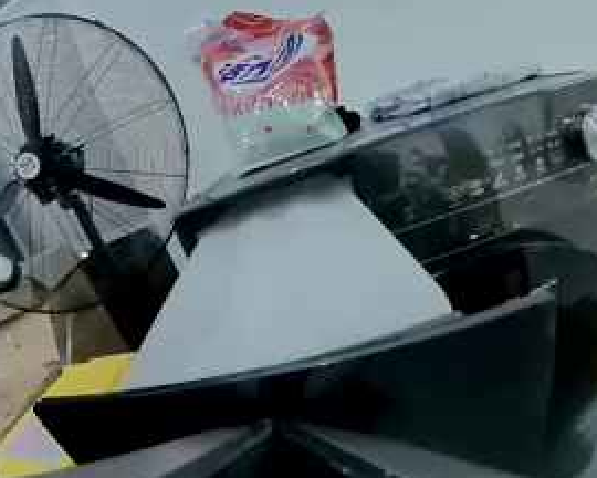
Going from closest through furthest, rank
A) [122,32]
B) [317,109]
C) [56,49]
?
[317,109] < [56,49] < [122,32]

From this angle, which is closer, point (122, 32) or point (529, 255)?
point (529, 255)

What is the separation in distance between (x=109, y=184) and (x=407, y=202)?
0.74m

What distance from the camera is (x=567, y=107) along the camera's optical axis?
31.6 centimetres

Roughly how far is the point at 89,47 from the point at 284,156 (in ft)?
2.39

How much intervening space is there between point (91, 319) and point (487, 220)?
137.5cm

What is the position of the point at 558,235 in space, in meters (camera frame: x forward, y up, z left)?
(0.352, 0.009, -0.314)

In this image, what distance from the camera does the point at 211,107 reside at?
1.01 metres

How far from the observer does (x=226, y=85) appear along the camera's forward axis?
46.3 cm

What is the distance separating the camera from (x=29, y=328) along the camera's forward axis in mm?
981

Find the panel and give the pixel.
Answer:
(405, 370)

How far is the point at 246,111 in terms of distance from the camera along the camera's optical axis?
0.44 m

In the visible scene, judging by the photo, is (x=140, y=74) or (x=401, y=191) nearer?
(x=401, y=191)

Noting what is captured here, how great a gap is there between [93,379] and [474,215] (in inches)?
32.17

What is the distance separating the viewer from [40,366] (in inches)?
37.14

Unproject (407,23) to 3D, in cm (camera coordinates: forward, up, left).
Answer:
(97.3, 70.0, -35.9)

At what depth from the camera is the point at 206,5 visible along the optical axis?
0.92 m

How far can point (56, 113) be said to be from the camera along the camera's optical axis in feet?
2.43
